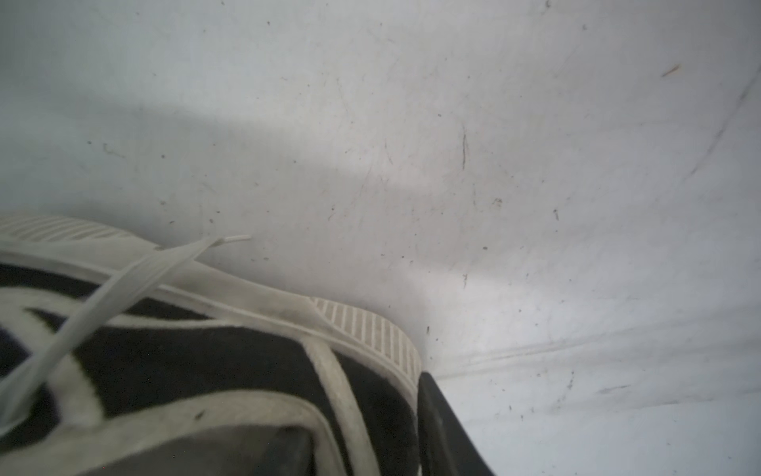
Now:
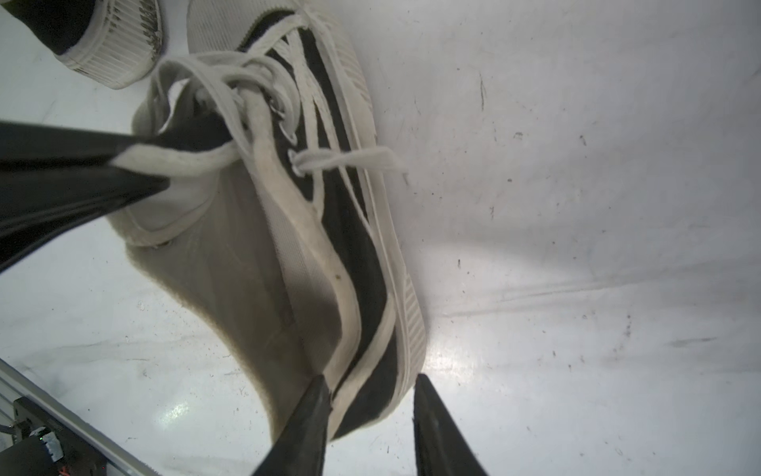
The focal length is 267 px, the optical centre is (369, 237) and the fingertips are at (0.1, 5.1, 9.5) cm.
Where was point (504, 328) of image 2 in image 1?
[469, 389]
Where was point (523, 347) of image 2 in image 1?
[484, 405]
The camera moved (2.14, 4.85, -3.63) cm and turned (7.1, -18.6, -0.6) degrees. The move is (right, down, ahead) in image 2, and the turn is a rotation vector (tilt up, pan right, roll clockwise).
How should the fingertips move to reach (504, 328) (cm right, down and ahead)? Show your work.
In image 1: (469, 389)
Lens distortion: small
With the camera's turn undone = (469, 389) rotated by (-7.1, 18.6, 0.6) degrees = (601, 480)
Parallax in y = 480 - 328 = 152 px
Pixels from centre = 480 - 237 = 243 px
Depth = (focal length · move down - pixels from centre · move ahead) / parallax = (267 · 4.85 - 243 · (-3.63)) / 152 = (1294.95 - (-882.09)) / 152 = 2177.04 / 152 = 14.3 cm
Right of the camera ≈ 7.2 cm
Down from the camera ≈ 4.5 cm
From the fingertips = (right, down, depth) - fingertips = (7.2, 4.5, 14.3) - (0.1, 5.1, 9.5) = (7.1, -0.6, 4.8) cm
Would closing now pinch that exact spot? no
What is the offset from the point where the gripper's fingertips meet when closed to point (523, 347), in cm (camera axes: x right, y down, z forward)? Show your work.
In image 1: (484, 405)
Lens distortion: small
With the camera's turn undone = (484, 405) rotated by (-7.1, 18.6, 0.6) degrees = (628, 510)
Parallax in y = 510 - 347 = 163 px
Pixels from centre = 510 - 237 = 273 px
Depth = (focal length · move down - pixels from centre · move ahead) / parallax = (267 · 4.85 - 273 · (-3.63)) / 163 = (1294.95 - (-990.99)) / 163 = 2285.94 / 163 = 14.0 cm
Right of the camera ≈ 8.1 cm
Down from the camera ≈ 5.4 cm
From the fingertips = (right, down, depth) - fingertips = (8.1, 5.4, 14.0) - (0.1, 5.1, 9.5) = (8.0, 0.3, 4.5) cm
Would closing now pinch that exact spot? no
